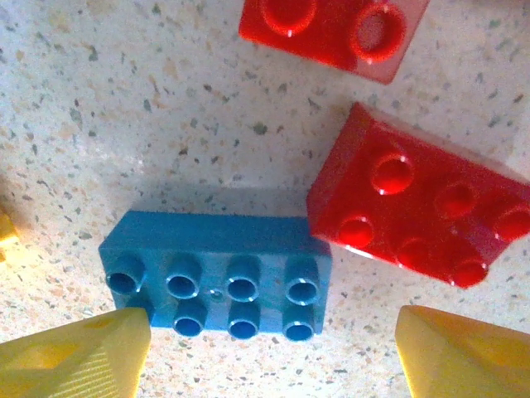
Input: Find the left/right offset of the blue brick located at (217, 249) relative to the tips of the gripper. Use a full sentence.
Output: To be in line with the blue brick located at (217, 249), the fingertips should slide 0.015 metres to the left.
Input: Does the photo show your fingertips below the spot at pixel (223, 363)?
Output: No.
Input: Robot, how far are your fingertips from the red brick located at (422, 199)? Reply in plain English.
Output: Straight-line range from the fingertips to the red brick located at (422, 199): 0.053 metres.
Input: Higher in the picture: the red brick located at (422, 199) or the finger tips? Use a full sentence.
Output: The red brick located at (422, 199) is higher in the picture.
